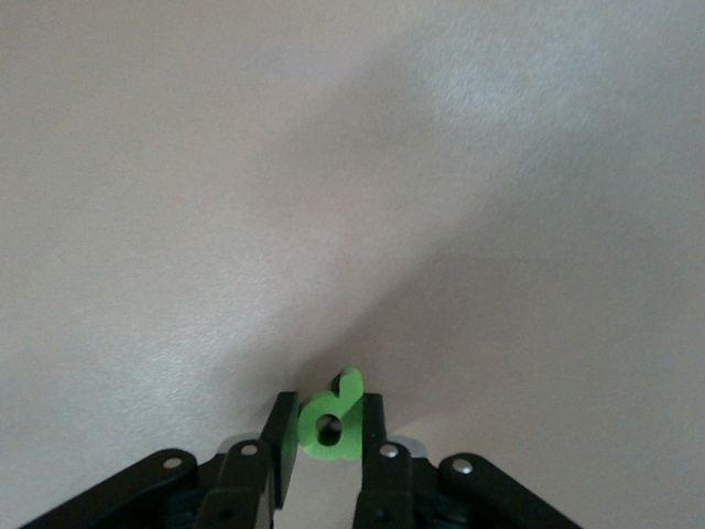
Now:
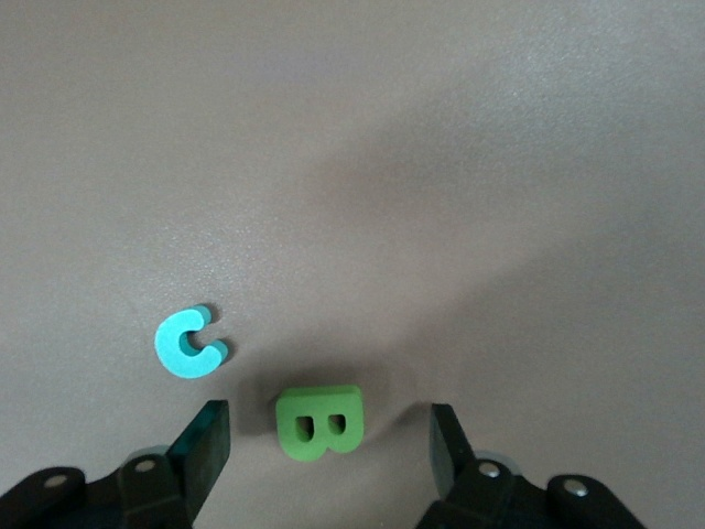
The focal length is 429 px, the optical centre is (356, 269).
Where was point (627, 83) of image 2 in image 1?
[682, 379]
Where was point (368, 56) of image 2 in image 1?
[452, 399]
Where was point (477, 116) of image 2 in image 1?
[557, 430]
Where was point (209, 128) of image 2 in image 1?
[320, 484]
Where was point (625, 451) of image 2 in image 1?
out of view
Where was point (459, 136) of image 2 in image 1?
[545, 450]
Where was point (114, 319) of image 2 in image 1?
out of view
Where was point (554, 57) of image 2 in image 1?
[615, 370]
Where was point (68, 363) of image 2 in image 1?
out of view
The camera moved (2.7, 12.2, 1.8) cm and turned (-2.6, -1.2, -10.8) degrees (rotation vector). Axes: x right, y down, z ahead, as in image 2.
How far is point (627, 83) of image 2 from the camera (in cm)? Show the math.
In image 1: (682, 379)
Lens distortion: small
Corrected for the turn = (682, 379) rotated by (2.6, 1.2, 10.8) degrees = (667, 420)
Disparity in y = 420 - 83 = 337 px
Pixels from centre = 420 - 269 = 151 px
Depth = (focal length * move down - pixels from centre * move ahead) / disparity = (429 * 12.2 - 151 * 1.8) / 337 = (5233.8 - 271.8) / 337 = 4962 / 337 = 14.7 cm
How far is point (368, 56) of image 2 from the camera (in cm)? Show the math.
In image 1: (452, 399)
Lens distortion: small
Corrected for the turn = (452, 399) rotated by (2.6, 1.2, 10.8) degrees = (436, 395)
Disparity in y = 395 - 56 = 339 px
Pixels from centre = 395 - 269 = 126 px
Depth = (focal length * move down - pixels from centre * move ahead) / disparity = (429 * 12.2 - 126 * 1.8) / 339 = (5233.8 - 226.8) / 339 = 5007 / 339 = 14.8 cm
